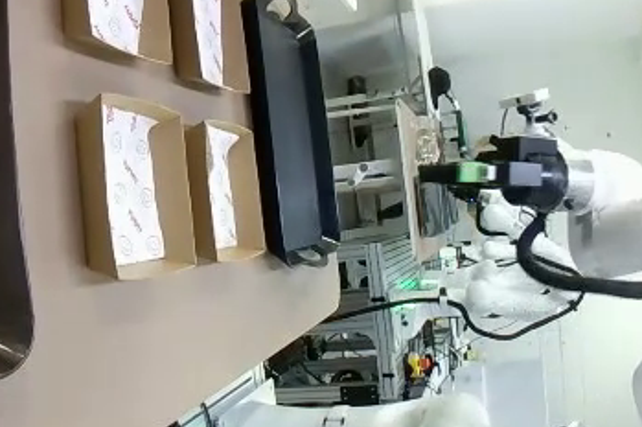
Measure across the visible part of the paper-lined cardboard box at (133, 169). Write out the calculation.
Real span ≈ 15.8 cm
Endpoints: (127, 98), (143, 277)
Apparent span = √((143 - 127)² + (277 - 98)²) = 180 px
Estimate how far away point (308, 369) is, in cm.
268.9
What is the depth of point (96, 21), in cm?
52.6
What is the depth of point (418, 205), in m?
2.41
